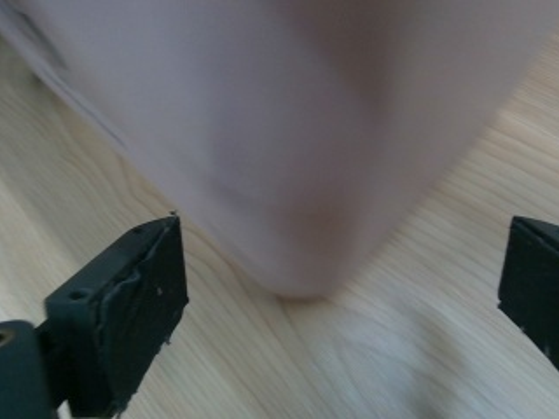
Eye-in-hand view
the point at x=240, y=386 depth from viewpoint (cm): 12.0
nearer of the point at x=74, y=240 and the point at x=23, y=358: point at x=23, y=358
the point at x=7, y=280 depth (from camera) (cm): 14.6
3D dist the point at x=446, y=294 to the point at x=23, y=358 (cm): 12.0
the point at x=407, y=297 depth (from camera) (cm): 13.0
